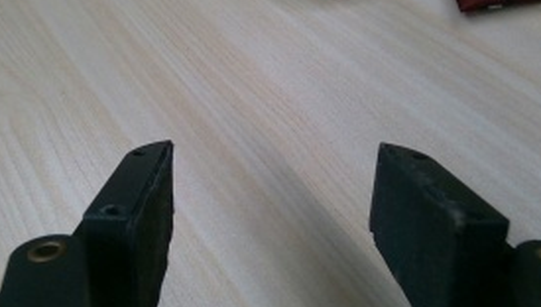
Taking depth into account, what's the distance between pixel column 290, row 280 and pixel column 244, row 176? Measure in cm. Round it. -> 4 cm
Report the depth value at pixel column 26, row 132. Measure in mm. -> 178 mm
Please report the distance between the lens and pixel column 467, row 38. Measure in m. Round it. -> 0.16 m
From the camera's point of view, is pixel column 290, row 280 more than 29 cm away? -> no
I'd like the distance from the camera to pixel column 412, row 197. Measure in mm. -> 85 mm
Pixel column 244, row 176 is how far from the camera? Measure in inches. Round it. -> 6 in
